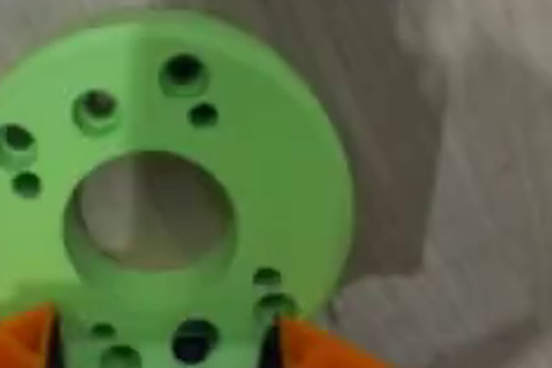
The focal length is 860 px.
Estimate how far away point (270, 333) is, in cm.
19.3
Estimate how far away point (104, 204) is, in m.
0.200
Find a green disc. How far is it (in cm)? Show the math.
Pixel: (156, 83)
Endpoints: (51, 302), (286, 67)
Size in pixels = √((286 - 51)² + (302 - 67)²) = 332 px
Actual size ≈ 7.4 cm
Distance = focal length × actual size / size in pixels = 860 × 7.4 / 332 = 19.2 cm
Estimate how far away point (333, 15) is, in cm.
18.5
